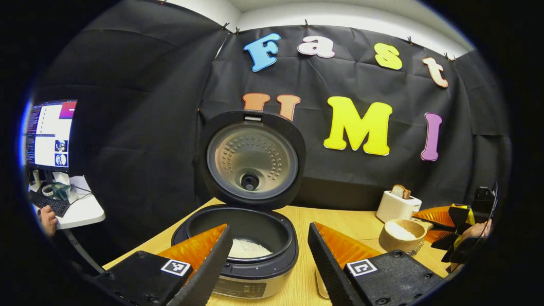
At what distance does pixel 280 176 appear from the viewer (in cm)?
32.8

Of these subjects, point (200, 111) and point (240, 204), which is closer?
point (240, 204)

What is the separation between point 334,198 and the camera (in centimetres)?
72.5

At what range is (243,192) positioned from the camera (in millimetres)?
342

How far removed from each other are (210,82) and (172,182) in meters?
0.711

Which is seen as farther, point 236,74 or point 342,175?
point 236,74

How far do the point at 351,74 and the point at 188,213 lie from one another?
4.245 feet

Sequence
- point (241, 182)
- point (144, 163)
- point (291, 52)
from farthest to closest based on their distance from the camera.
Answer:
1. point (291, 52)
2. point (144, 163)
3. point (241, 182)

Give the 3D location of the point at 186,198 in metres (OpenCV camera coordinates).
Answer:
(-0.513, 0.302, 0.847)

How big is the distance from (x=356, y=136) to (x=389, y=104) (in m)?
0.271

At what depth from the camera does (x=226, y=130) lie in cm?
29.0

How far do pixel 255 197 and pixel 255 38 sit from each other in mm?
1150

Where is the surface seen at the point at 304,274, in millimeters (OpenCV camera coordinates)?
(73, 317, 272)

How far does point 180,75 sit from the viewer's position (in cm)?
72.5

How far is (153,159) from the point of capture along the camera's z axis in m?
0.675

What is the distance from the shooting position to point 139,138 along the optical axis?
600 millimetres

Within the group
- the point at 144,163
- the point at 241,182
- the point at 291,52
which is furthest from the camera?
the point at 291,52

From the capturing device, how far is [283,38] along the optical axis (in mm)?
811

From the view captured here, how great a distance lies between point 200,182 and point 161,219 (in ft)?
1.173

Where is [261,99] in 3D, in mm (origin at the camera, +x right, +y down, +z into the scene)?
(-58, -330, 843)

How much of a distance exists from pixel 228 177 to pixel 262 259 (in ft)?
0.690

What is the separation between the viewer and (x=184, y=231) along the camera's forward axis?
209 millimetres
